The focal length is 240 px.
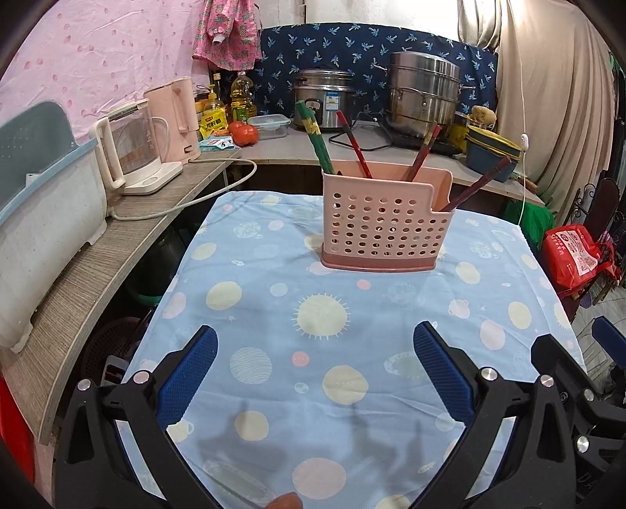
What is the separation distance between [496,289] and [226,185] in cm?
73.6

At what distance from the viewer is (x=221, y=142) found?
0.67 m

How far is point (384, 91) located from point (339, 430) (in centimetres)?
127.6

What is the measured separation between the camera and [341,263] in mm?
358

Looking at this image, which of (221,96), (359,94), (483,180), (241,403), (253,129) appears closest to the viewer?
(241,403)

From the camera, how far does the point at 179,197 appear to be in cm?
42.1

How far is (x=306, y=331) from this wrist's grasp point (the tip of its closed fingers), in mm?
159

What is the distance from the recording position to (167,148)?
51.4 centimetres

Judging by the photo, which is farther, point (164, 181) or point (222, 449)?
point (164, 181)

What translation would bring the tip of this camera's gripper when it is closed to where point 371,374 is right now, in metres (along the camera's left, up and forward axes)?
(-0.064, -0.096, 0.104)

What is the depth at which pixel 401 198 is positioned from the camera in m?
0.28

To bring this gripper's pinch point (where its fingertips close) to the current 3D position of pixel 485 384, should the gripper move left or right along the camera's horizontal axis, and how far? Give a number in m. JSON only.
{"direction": "right", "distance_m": 0.058}

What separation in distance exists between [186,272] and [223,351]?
0.17 metres

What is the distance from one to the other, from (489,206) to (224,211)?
0.91m

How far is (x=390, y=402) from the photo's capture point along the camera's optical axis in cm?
20.8

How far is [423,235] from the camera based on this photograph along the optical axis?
31.2 centimetres

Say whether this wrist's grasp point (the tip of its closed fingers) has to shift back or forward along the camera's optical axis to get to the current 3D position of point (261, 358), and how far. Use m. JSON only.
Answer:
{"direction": "forward", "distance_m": 0.120}

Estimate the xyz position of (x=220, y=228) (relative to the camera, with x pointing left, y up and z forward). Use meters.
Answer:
(0.180, 0.049, 0.441)

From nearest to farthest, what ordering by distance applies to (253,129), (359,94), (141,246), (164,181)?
(141,246), (164,181), (253,129), (359,94)

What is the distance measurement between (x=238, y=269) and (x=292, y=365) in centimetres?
17.5

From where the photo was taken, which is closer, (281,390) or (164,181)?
(281,390)

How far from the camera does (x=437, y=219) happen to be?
11.56 inches

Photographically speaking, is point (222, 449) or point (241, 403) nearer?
point (222, 449)

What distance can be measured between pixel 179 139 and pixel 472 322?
2.450ft

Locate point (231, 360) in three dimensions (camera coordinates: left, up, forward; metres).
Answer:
(0.094, -0.122, 0.247)

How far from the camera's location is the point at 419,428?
0.592ft

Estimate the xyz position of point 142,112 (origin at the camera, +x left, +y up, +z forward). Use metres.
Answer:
(0.389, 0.322, 0.373)
